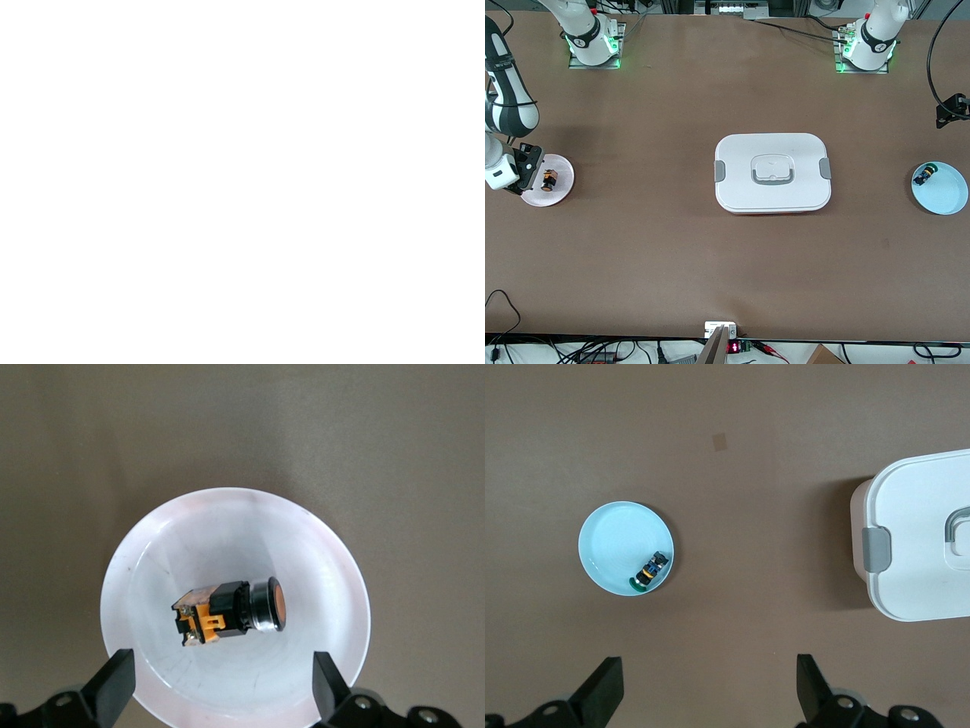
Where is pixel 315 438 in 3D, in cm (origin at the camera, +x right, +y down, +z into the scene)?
(4.8, -7.1, 19.8)

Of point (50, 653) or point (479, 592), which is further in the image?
point (50, 653)

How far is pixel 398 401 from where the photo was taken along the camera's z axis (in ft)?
0.62

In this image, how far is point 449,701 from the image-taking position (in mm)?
217

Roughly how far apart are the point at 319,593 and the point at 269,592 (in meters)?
0.05

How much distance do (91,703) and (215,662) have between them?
0.410ft

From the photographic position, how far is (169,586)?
22.2 centimetres

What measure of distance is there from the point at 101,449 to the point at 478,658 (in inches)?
11.95

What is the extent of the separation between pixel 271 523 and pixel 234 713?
148mm

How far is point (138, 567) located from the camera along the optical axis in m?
0.22

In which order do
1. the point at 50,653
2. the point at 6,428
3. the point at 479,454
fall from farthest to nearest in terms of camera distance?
the point at 50,653, the point at 6,428, the point at 479,454

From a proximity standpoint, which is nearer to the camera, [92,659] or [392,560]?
[392,560]

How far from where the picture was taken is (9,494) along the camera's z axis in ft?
0.74

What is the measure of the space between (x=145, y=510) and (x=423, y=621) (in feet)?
0.69

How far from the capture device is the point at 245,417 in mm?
200

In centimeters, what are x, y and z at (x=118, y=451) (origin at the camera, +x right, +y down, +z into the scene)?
(-8.7, -6.6, 21.2)

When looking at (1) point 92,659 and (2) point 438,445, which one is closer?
(2) point 438,445

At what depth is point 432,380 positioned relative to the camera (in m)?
0.18

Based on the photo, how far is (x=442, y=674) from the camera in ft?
0.70

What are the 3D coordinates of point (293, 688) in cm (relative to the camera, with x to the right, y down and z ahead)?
(3.8, 10.6, 22.3)

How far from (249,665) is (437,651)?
13.6 cm

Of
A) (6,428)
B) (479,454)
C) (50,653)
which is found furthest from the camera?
(50,653)

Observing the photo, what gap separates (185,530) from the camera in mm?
213
